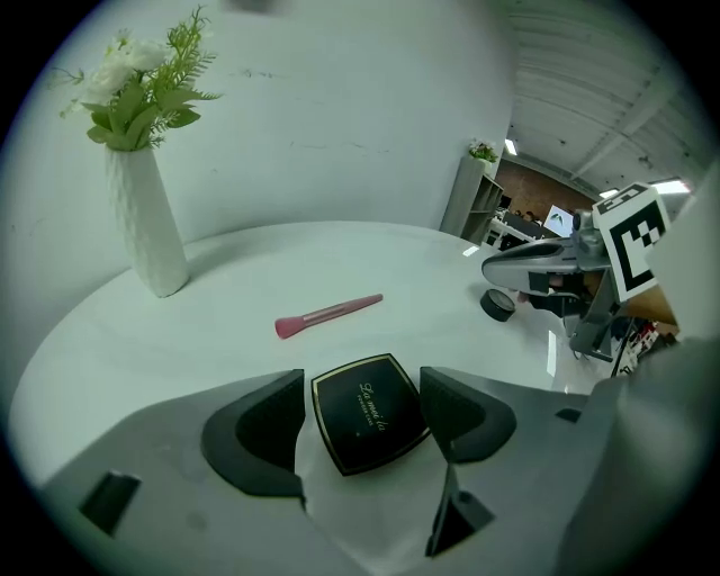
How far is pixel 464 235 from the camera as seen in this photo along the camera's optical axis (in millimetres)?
1227

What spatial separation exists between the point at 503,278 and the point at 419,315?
0.100m

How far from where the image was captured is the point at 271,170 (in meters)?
0.287

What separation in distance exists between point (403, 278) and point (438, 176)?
702 mm

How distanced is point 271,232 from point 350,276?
206 mm

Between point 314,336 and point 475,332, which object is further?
point 475,332

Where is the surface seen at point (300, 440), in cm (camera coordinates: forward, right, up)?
(9.6, -4.5, -11.5)

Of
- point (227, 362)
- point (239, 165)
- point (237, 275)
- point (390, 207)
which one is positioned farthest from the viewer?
point (390, 207)

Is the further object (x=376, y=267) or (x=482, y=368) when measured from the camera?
(x=376, y=267)

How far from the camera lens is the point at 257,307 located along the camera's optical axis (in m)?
0.163

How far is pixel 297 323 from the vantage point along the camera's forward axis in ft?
0.477

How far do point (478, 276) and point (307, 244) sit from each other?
30.9cm

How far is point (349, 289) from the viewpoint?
0.203 m

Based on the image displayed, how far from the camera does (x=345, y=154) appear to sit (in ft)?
1.202

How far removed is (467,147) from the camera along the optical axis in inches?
26.15

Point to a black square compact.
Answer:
(366, 411)

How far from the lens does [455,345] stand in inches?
6.08

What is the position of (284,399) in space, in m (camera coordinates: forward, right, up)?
(0.061, -0.033, -0.049)

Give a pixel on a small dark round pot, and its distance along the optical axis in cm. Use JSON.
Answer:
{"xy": [495, 303], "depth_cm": 18.7}
